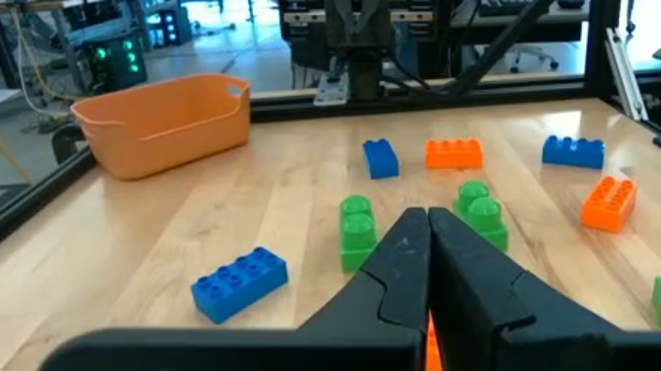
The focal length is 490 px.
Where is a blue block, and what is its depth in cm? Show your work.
Position in the image: (229, 290)
Endpoints: (197, 308), (279, 258)
Size in the image = sqrt((279 - 197)^2 + (308 - 258)^2) = 96 px
True size: about 6.6 cm
Depth = focal length * true size / size in the image = 490 * 6.6 / 96 = 33.7 cm
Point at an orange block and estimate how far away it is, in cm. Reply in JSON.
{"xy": [607, 207], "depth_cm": 40.9}
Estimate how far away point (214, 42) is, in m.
4.443
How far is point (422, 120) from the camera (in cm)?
70.6
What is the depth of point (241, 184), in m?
0.545
